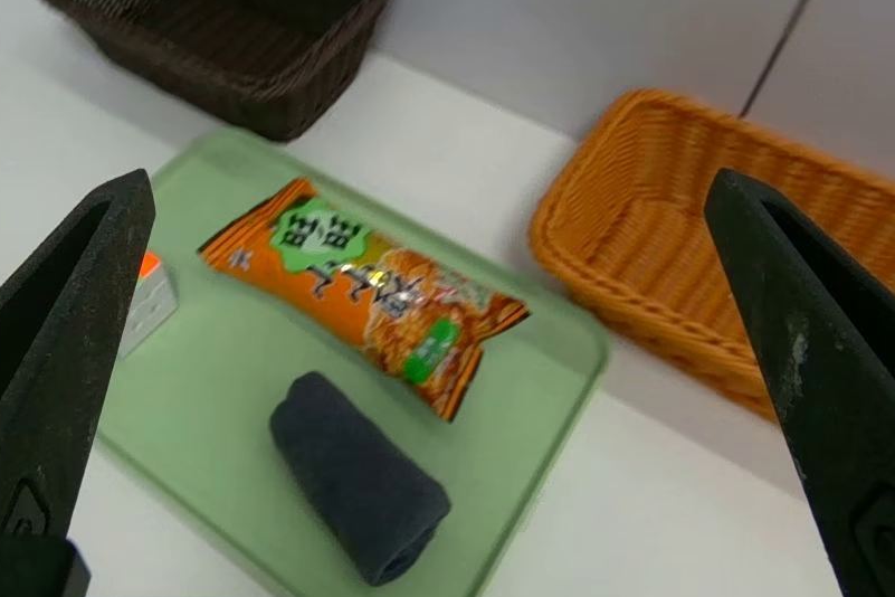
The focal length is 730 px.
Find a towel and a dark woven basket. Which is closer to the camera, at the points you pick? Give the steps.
Towel: at (381, 502), depth ≈ 40.2 cm
Dark woven basket: at (227, 2), depth ≈ 74.9 cm
Compare the depths: 40.2 < 74.9
Closer: towel
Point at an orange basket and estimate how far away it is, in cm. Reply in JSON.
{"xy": [619, 239], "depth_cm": 55.8}
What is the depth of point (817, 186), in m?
0.512
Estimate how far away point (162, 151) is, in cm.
63.4
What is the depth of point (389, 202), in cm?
59.5
